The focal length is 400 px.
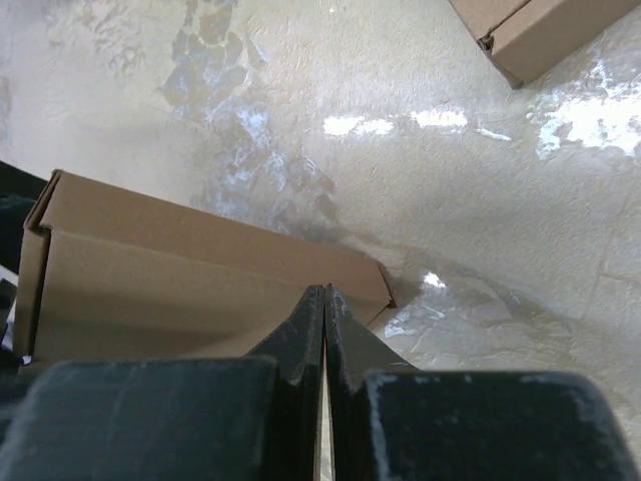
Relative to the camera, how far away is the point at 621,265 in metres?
0.132

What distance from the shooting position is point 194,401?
32 millimetres

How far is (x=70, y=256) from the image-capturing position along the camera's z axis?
0.115m

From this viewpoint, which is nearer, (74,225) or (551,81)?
(74,225)

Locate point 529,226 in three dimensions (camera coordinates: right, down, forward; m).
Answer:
(0.076, -0.007, 0.147)

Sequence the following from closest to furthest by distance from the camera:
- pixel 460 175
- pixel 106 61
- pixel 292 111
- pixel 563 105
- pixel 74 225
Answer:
pixel 74 225, pixel 563 105, pixel 460 175, pixel 292 111, pixel 106 61

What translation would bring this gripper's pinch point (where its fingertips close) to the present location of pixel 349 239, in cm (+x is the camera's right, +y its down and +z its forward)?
(1.2, -2.1, 4.7)

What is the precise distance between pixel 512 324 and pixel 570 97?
0.281 feet

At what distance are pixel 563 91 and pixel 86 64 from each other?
1.167ft

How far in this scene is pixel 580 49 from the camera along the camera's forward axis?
0.130 metres

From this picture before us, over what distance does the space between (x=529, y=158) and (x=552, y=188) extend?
14 millimetres

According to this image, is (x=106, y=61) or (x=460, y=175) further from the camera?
(x=106, y=61)

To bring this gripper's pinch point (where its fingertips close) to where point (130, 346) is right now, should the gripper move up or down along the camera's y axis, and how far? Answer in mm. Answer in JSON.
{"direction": "down", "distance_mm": 20}

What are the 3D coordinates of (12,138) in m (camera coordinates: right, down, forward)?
(-0.369, -0.126, 0.454)

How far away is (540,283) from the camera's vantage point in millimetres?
148

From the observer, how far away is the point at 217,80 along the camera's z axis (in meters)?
0.235

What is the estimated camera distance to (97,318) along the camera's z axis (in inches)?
5.31

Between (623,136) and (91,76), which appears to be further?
(91,76)

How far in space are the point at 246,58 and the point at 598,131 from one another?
17.5 cm

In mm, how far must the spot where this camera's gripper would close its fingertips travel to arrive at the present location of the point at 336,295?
18

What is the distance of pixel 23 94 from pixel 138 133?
0.231m

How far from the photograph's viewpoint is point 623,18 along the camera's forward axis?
12.2cm

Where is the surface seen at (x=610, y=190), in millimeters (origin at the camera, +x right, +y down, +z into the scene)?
(95, -19, 131)

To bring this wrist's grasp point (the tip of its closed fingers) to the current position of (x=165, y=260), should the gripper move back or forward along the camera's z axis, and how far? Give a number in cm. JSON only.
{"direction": "back", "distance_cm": 2.5}

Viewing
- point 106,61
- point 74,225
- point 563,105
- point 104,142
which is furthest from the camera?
point 104,142

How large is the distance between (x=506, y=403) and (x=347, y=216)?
0.546 ft

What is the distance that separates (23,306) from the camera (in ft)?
0.408
